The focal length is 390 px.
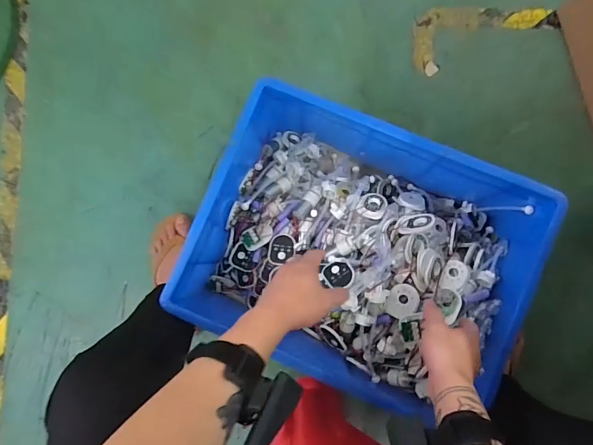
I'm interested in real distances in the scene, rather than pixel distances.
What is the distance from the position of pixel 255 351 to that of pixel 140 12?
0.946 meters

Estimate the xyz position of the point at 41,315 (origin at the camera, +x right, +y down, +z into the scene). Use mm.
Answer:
(-575, 209, 882)

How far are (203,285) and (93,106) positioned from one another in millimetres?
488

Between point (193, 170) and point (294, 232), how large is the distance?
11.80 inches

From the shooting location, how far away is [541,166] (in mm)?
904

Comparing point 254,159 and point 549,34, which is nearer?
point 254,159

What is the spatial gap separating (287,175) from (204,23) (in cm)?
49.8

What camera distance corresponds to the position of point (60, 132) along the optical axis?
0.880m

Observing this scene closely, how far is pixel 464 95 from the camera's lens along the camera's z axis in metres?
0.898

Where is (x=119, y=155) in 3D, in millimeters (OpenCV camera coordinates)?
(-390, -148, 866)

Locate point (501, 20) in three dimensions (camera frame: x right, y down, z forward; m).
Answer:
(0.487, -0.480, 0.932)

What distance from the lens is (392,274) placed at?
651 millimetres

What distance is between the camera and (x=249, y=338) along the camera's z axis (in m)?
0.353

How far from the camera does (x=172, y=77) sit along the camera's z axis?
3.038 feet

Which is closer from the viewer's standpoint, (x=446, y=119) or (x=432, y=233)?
(x=432, y=233)

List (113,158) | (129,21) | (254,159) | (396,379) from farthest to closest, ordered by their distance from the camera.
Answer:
1. (129,21)
2. (113,158)
3. (254,159)
4. (396,379)

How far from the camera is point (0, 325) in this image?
34.97 inches

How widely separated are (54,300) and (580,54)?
4.255 feet

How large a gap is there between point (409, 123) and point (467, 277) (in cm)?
39.0

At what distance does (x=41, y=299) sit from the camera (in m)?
0.885

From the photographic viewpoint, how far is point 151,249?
2.863 ft

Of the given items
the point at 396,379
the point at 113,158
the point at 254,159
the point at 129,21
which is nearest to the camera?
the point at 396,379

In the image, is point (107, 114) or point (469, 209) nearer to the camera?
point (469, 209)
